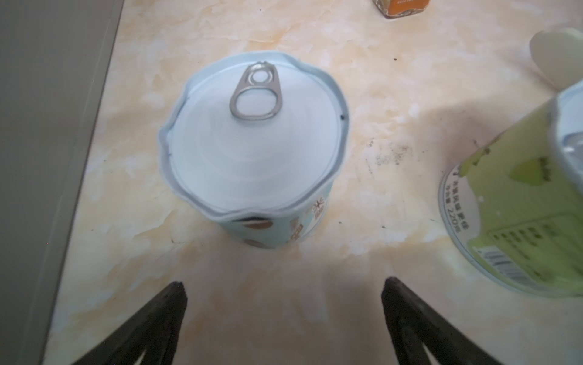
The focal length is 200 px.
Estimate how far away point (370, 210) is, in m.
0.12
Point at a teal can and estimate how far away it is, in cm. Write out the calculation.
Pixel: (252, 148)
Edges: (214, 221), (303, 62)
Apparent span = √((303 − 214)² + (221 − 62)²) = 182 px
Actual span ≈ 7.2 cm
Distance = focal length × actual span / apparent span = 200 × 7.2 / 182 = 7.9 cm
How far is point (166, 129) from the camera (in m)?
0.08
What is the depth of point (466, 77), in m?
0.16
